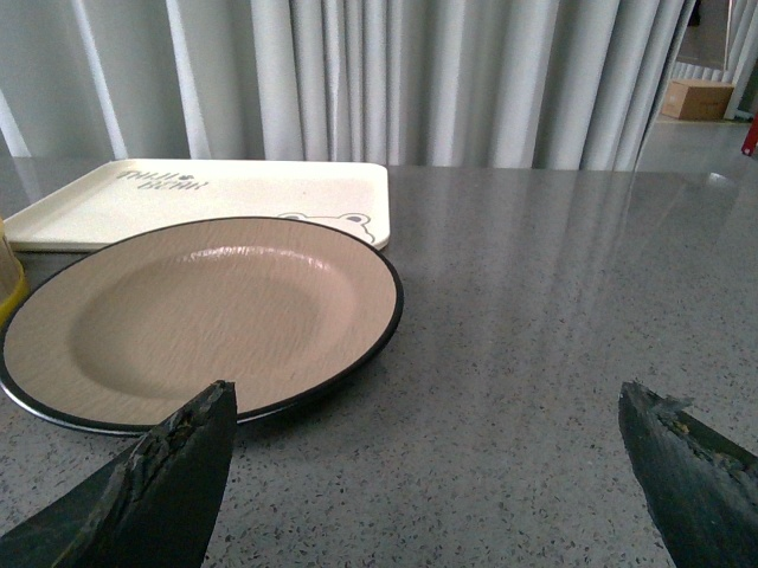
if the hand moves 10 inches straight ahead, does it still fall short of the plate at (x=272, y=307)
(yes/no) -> no
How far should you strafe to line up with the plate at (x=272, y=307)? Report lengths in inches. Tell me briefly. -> For the plate at (x=272, y=307): 3.3 inches to the left.
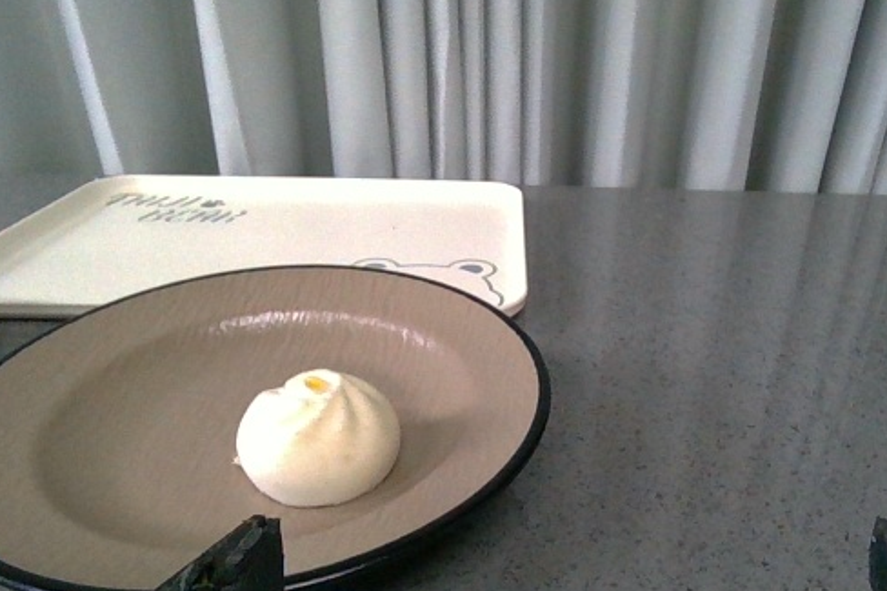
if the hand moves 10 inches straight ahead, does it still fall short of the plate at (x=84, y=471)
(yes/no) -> no
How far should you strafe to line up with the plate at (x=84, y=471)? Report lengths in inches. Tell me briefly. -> For the plate at (x=84, y=471): 6.5 inches to the left.
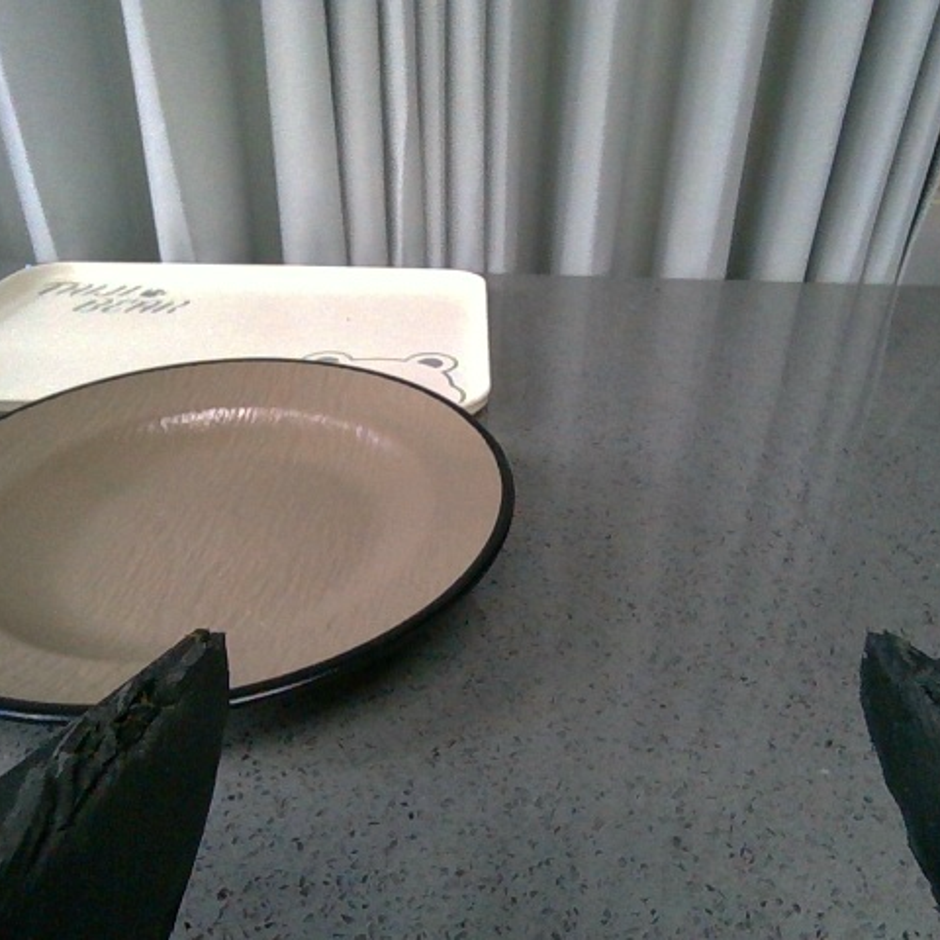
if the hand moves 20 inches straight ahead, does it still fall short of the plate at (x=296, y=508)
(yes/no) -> no
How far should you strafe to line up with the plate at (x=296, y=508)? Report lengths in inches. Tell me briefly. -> For the plate at (x=296, y=508): 3.1 inches to the left.
